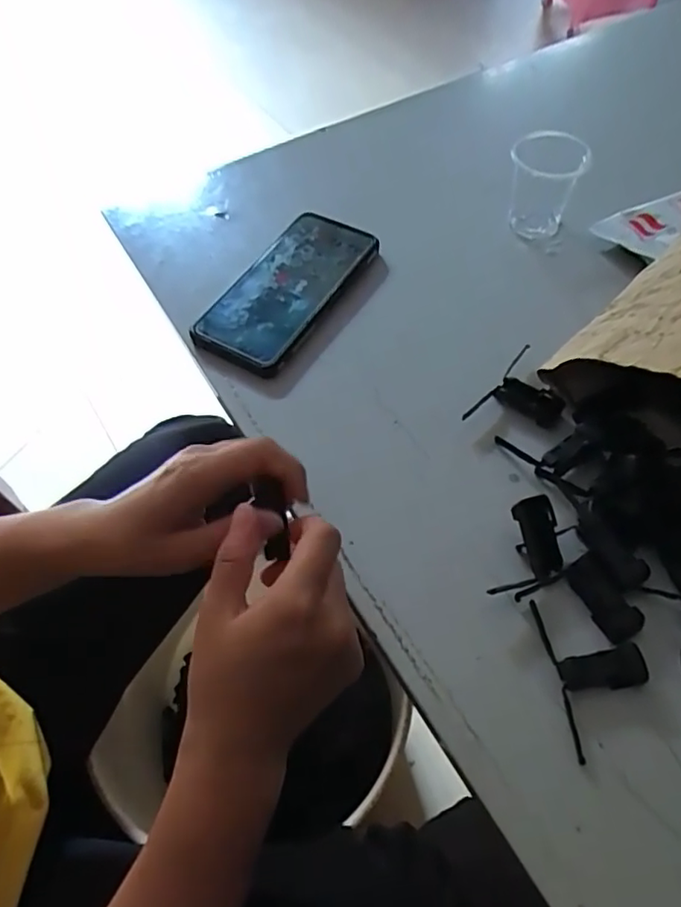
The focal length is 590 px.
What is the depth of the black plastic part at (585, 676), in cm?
32.1
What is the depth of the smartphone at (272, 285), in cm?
46.8
